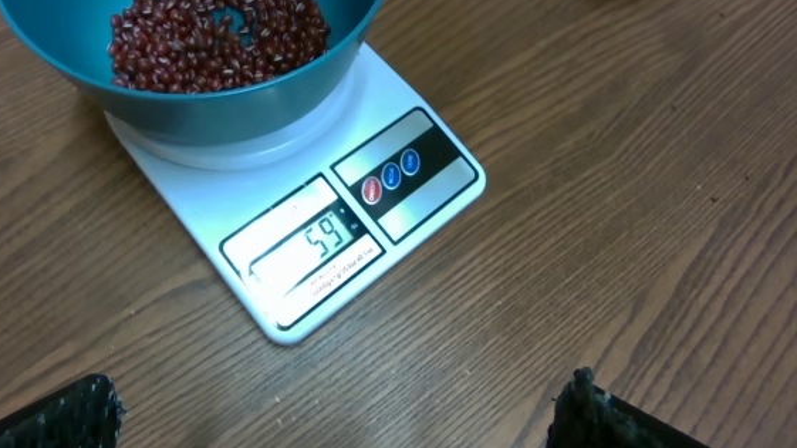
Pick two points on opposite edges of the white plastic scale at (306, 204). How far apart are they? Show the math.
Actual size ≈ 14.9 cm
Opposite edges: (193, 236), (399, 78)
Size in the image = √((399 − 193)² + (236 − 78)²) = 260 px
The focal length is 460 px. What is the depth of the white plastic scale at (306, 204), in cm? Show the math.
Depth = focal length × actual size ÷ size in the image = 460 × 14.9 ÷ 260 = 26.4 cm
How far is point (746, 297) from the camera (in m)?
0.26
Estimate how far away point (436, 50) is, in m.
0.31
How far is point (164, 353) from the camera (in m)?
0.23
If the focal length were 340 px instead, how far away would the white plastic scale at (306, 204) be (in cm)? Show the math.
Depth = focal length × actual size ÷ size in the image = 340 × 14.9 ÷ 260 = 19.5 cm
